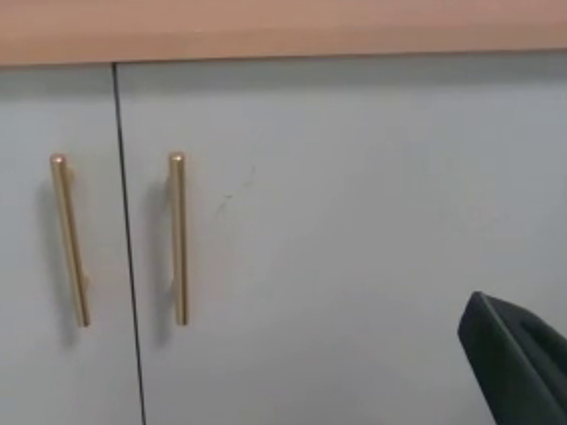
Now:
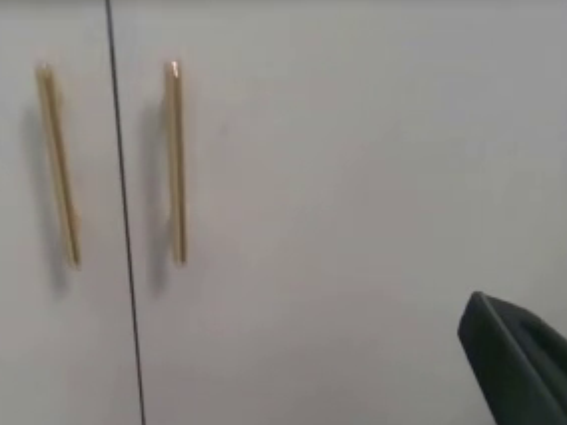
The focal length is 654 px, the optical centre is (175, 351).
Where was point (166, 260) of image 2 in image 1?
[169, 317]
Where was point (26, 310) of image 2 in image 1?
[38, 361]
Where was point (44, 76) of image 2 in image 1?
[59, 166]
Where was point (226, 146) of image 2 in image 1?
[226, 219]
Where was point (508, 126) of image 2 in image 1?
[488, 200]
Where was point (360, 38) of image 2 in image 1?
[350, 126]
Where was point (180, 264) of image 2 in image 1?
[182, 323]
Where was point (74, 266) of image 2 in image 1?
[83, 322]
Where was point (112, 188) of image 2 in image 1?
[120, 255]
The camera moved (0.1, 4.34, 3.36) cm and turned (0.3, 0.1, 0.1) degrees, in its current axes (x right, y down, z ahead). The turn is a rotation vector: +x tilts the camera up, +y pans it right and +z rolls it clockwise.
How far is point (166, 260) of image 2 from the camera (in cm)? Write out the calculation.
In image 1: (169, 317)
Lens distortion: small
With the camera's turn undone = (169, 317) rotated by (-0.3, -0.1, -0.1) degrees = (168, 320)
Disparity in y = 320 − 260 = 60 px
Pixels from centre = 320 − 351 = -31 px
Depth = (focal length × move down − pixels from centre × move ahead) ÷ disparity = (654 × 4.34 − (-31) × 3.36) ÷ 60 = (2838.36 − (-104.16)) ÷ 60 = 2942.52 ÷ 60 = 49.0 cm
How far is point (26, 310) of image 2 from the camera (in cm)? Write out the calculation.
In image 1: (38, 361)
Lens distortion: small
With the camera's turn undone = (38, 361) rotated by (-0.3, -0.1, -0.1) degrees = (37, 365)
Disparity in y = 365 − 310 = 55 px
Pixels from centre = 365 − 351 = 14 px
Depth = (focal length × move down − pixels from centre × move ahead) ÷ disparity = (654 × 4.34 − 14 × 3.36) ÷ 55 = (2838.36 − 47.04) ÷ 55 = 2791.32 ÷ 55 = 50.8 cm
